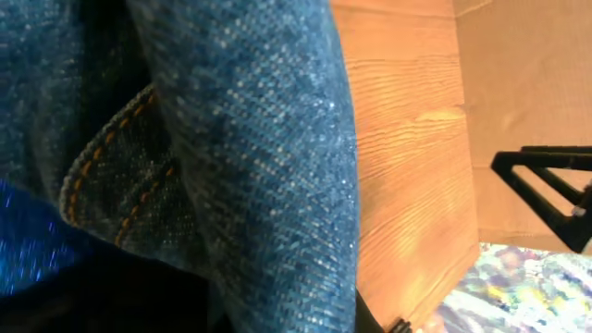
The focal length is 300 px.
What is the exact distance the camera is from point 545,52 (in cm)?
65.6

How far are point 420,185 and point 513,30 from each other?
43.2 centimetres

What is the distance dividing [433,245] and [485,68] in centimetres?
45.9

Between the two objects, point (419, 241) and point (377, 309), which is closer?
point (377, 309)

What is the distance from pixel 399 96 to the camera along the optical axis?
0.58 metres

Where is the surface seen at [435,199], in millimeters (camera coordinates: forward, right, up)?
(668, 307, -72)

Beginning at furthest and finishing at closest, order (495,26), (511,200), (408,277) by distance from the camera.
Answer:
1. (511,200)
2. (495,26)
3. (408,277)

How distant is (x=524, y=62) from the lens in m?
0.69

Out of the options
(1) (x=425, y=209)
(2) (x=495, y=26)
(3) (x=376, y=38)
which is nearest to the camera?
(3) (x=376, y=38)

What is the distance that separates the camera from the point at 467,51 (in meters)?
0.76

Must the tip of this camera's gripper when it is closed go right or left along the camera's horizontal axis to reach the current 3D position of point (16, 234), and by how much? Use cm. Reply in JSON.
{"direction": "left", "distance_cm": 21.4}

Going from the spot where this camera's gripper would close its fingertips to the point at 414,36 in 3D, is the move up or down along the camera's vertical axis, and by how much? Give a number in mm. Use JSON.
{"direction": "up", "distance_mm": 303}

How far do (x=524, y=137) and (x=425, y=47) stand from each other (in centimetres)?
33.7

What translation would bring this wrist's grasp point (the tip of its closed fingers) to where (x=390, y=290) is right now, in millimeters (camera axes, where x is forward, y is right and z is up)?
(463, 175, -197)

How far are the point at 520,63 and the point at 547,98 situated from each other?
3.93 inches

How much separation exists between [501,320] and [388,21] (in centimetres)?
87.0

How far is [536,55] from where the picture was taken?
66.8 centimetres

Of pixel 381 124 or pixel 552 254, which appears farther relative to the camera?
pixel 552 254

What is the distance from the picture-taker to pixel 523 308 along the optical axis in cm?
80.4

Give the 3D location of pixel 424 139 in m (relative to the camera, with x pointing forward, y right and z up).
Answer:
(0.638, 0.270, 0.060)

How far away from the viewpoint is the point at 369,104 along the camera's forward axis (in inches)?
20.34

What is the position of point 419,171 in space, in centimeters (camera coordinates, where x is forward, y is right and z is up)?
(62.6, 25.5, -0.9)

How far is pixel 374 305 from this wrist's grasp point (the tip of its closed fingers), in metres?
0.50

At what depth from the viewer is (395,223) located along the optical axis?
56.7 centimetres

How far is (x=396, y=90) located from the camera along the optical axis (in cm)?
57.0

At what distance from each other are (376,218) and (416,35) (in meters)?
0.39
